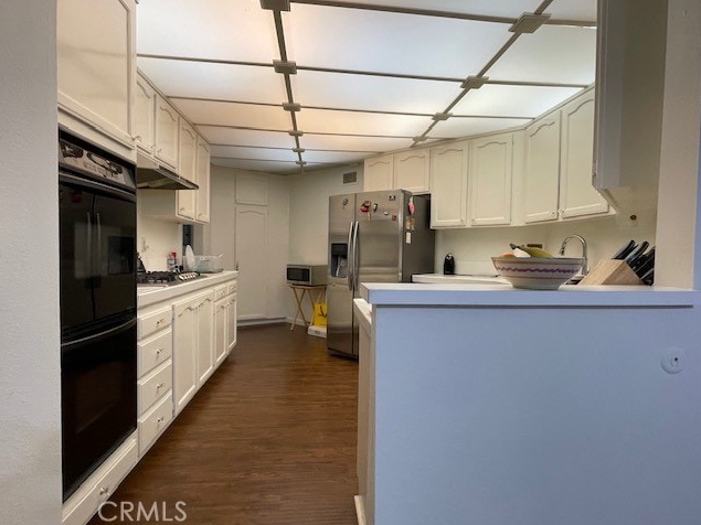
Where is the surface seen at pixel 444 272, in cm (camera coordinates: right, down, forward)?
(105, 12, 384)

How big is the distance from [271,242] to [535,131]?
146 inches

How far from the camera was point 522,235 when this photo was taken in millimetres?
3356

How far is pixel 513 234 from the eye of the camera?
3.43m

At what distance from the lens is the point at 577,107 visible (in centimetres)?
242

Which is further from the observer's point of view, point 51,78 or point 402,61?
point 402,61

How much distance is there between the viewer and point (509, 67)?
83.0 inches

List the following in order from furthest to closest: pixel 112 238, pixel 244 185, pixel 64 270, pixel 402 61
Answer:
1. pixel 244 185
2. pixel 402 61
3. pixel 112 238
4. pixel 64 270

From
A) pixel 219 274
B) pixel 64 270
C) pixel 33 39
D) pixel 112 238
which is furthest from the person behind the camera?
pixel 219 274

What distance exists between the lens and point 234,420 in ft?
7.51

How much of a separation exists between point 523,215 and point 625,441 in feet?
8.34

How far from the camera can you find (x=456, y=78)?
2.24m

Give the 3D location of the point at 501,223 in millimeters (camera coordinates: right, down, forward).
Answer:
(1414, -366, 3213)

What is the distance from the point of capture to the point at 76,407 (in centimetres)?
119

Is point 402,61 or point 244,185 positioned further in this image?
point 244,185

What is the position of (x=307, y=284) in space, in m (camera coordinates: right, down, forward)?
(-0.60, 0.30, 4.80)

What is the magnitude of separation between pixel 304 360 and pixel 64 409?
257 cm

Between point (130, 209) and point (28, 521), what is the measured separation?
117cm

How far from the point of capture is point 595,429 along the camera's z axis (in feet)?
2.72

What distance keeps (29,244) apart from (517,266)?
1100mm

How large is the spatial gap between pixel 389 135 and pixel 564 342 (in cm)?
294

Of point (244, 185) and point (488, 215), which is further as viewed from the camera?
point (244, 185)

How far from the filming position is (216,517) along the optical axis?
1455mm
